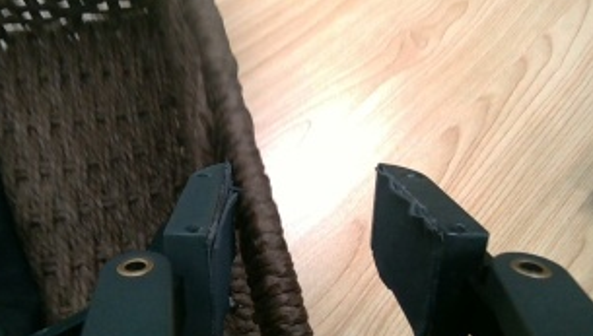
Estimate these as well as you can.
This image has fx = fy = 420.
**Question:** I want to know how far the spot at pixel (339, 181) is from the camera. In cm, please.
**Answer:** 24.0 cm

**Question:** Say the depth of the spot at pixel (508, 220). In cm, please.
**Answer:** 24.9 cm

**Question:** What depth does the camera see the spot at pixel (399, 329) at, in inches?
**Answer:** 8.3 in

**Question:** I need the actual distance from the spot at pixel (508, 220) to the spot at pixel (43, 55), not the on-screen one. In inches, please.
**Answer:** 11.0 in

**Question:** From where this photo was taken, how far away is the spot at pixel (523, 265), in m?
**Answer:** 0.073 m

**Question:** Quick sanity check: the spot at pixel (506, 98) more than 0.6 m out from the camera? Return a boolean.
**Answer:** false

